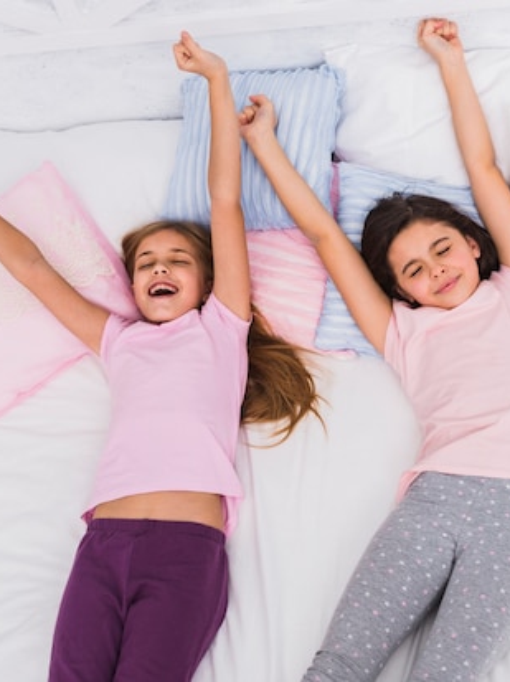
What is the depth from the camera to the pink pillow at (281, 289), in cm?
178.4
